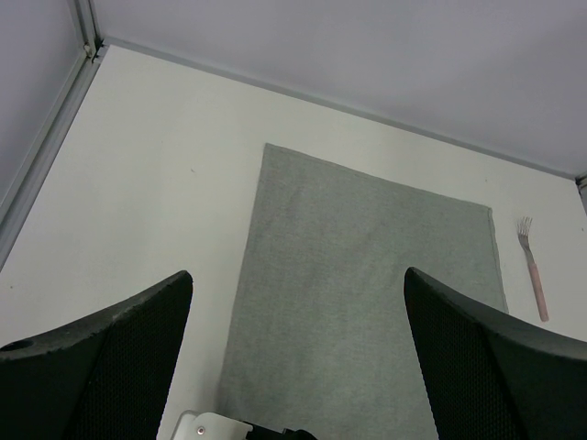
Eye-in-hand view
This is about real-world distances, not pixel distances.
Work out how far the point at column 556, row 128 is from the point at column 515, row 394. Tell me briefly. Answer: approx 93.6 cm
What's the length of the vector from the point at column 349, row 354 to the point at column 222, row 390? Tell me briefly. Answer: 19.2 cm
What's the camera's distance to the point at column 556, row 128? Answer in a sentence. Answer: The point at column 556, row 128 sits about 79.9 cm away.
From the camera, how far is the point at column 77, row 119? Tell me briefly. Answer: Somewhere near 57.2 cm.
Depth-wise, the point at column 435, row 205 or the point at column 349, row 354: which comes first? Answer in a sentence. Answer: That's the point at column 349, row 354.
